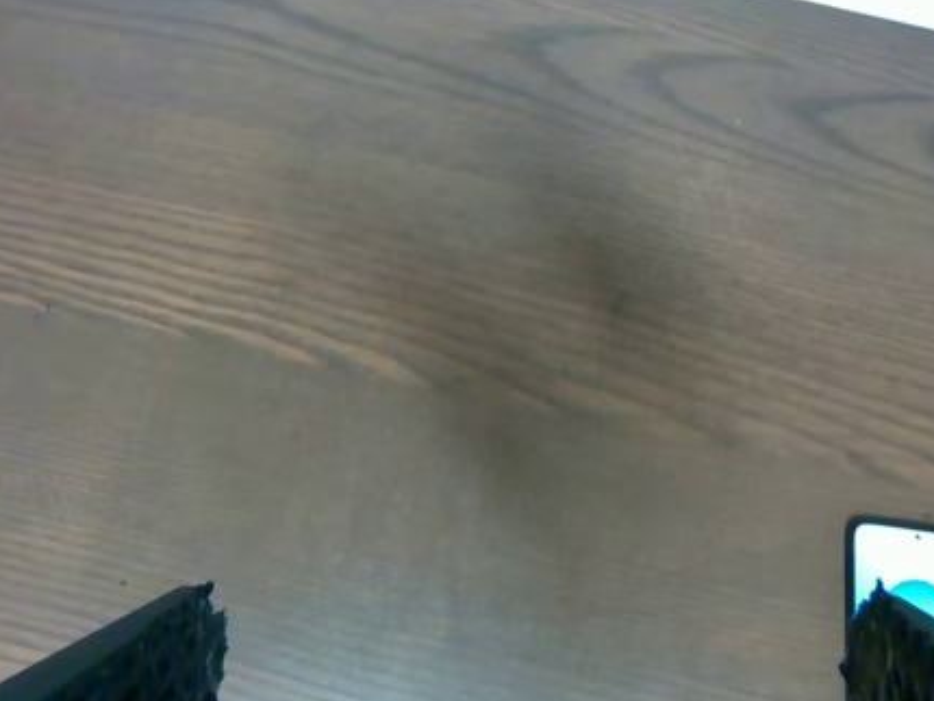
1. Say how far the tool tip is from the phone seen at (924, 556).
A) 35.8cm B) 11.2cm C) 63.8cm D) 20.0cm
A
